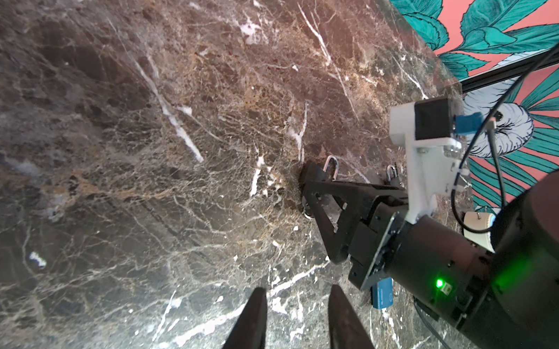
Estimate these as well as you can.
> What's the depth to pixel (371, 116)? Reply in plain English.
It's about 366 millimeters away.
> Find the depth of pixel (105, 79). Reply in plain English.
Somewhere near 172 millimeters.
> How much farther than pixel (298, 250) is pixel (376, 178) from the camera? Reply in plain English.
by 101 millimeters
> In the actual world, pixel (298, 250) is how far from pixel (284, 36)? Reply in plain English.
About 230 millimeters.
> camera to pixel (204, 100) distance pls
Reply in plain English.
That's 211 millimeters.
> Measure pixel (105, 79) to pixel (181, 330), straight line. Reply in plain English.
roughly 178 millimeters
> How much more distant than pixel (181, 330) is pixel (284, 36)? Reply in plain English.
by 88 millimeters
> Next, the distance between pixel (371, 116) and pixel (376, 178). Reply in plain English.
Close to 93 millimeters.
